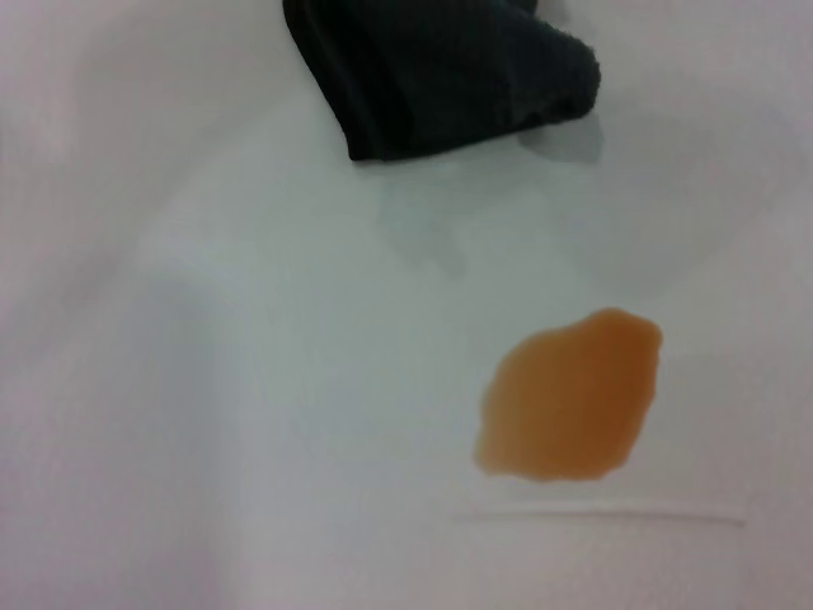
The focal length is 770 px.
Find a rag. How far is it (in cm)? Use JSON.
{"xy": [445, 70], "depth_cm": 26.9}
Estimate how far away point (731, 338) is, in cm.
25.1
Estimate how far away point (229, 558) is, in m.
0.22
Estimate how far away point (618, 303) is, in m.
0.25
